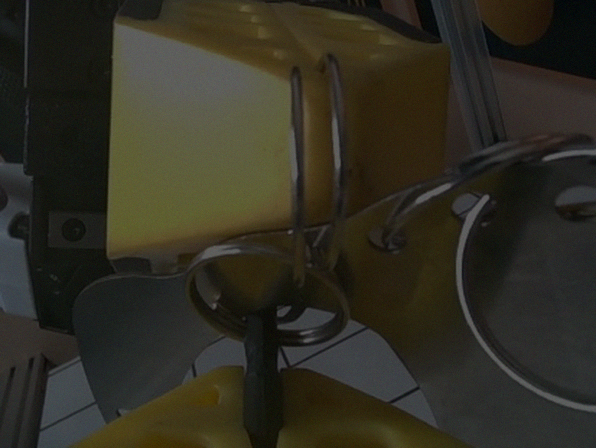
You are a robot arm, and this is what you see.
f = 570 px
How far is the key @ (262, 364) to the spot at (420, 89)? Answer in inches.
1.6 inches.
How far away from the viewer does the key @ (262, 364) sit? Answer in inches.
3.0 inches.
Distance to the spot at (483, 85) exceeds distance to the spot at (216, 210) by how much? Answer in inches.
29.2 inches.
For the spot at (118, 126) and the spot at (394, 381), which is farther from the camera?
The spot at (394, 381).
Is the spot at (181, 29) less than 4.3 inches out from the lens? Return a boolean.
True
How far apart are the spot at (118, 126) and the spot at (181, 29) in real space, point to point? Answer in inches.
0.6 inches.
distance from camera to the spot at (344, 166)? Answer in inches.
2.3 inches.
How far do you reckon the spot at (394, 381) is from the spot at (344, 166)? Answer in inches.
20.0 inches.
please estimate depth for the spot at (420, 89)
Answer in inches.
2.9 inches.
